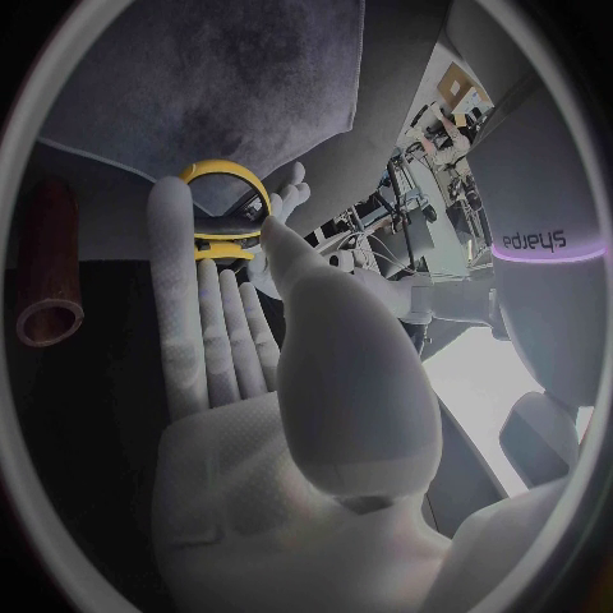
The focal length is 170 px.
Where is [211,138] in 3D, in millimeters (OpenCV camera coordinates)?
(-112, -166, 157)

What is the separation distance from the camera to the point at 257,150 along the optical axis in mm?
216

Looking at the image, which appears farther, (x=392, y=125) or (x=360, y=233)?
(x=360, y=233)

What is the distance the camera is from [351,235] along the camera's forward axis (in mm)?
1574

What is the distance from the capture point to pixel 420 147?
1.68m

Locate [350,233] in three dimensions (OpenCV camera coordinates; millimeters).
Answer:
(448, -537, 1495)

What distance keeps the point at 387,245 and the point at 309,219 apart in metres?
1.02

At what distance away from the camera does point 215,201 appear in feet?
0.86

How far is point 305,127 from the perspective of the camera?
21.8cm

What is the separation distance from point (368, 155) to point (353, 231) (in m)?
1.10

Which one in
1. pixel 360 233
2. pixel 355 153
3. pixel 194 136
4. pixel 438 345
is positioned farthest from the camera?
pixel 438 345

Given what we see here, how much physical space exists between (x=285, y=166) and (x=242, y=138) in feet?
0.37

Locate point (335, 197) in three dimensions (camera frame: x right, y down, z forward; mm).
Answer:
(108, -282, 510)

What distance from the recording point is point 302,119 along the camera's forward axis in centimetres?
20.2

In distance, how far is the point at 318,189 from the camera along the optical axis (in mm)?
419

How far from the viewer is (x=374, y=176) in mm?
495

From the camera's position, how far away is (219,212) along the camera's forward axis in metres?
0.30

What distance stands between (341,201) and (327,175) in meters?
0.20

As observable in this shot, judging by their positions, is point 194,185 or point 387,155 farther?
point 387,155

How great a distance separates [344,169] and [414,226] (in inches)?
46.25

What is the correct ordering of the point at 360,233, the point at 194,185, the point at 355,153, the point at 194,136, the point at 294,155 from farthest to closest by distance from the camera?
the point at 360,233
the point at 355,153
the point at 294,155
the point at 194,185
the point at 194,136

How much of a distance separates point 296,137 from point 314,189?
186mm

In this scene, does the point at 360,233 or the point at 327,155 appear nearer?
the point at 327,155
